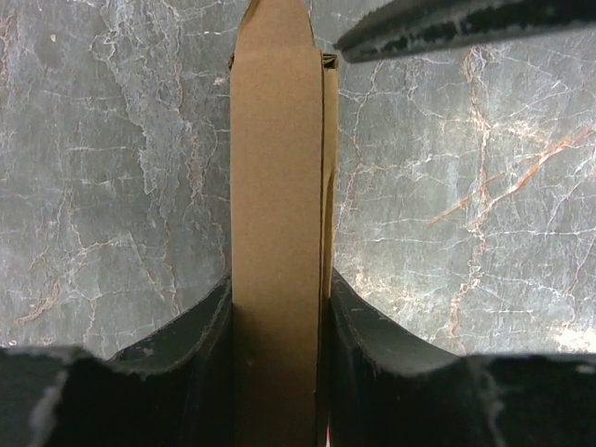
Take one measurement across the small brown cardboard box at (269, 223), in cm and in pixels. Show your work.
Actual size ≈ 2.6 cm
Edge pixels: (232, 223), (331, 223)
Size in the image = 331 - 232 = 99 px
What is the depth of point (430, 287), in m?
0.189
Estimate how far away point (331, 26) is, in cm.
16.9
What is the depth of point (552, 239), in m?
0.184
